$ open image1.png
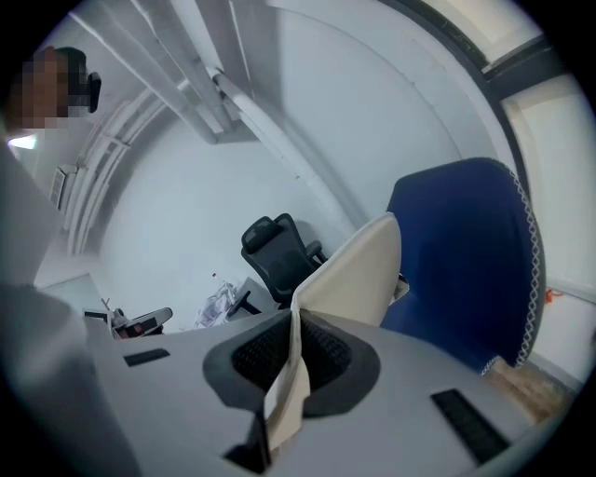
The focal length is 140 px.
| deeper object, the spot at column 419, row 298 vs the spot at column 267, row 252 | spot at column 267, row 252 |
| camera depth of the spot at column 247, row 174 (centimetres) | 107.6 |
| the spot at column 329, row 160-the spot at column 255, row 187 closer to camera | spot at column 329, row 160 |
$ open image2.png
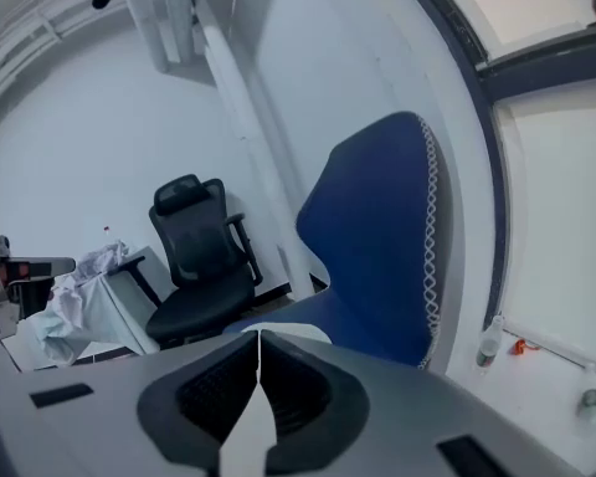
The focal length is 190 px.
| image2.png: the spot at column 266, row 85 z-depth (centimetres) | 80.1 |
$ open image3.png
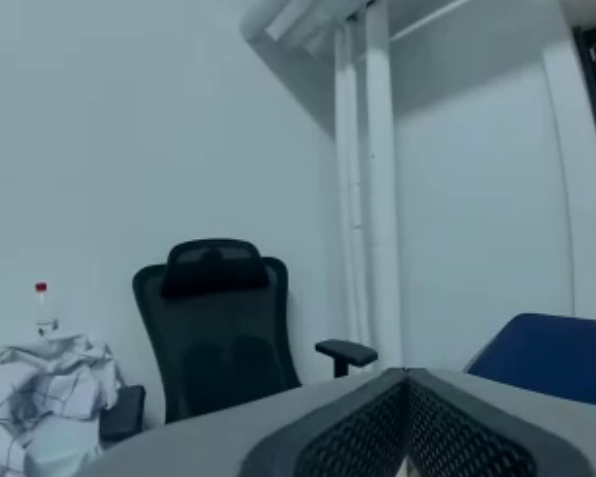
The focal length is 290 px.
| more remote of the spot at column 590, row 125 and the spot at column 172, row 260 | spot at column 172, row 260 |
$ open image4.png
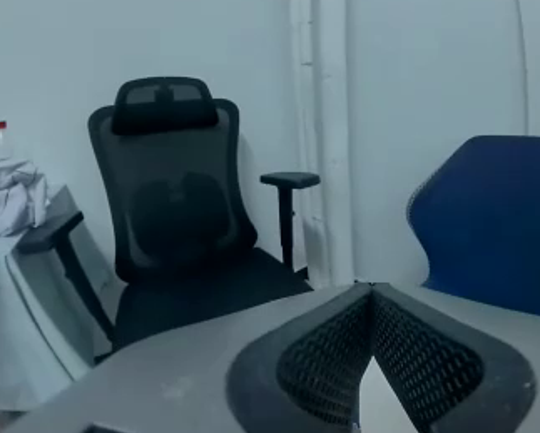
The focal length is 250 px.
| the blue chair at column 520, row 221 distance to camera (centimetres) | 32.2 |
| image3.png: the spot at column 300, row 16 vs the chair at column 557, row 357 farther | spot at column 300, row 16 |
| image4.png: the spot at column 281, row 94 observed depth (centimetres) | 108.9 |
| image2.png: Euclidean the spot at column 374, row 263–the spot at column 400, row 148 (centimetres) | 17.0 |
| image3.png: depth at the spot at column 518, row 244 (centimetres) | 68.7 |
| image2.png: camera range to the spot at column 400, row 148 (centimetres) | 21.1 |
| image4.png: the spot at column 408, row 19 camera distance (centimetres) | 56.4 |
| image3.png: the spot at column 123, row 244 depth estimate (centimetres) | 94.8 |
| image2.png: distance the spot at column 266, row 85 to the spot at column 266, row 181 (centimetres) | 54.1 |
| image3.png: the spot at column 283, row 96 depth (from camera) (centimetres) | 126.2 |
